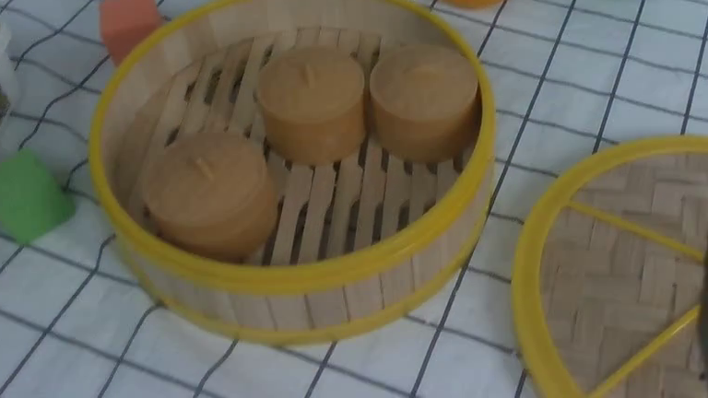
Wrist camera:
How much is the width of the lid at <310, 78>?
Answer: Around 60 mm across.
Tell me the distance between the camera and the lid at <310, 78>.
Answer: Maybe 475 mm.
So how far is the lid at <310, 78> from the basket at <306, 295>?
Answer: roughly 128 mm
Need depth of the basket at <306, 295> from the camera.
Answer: It's 401 mm away.
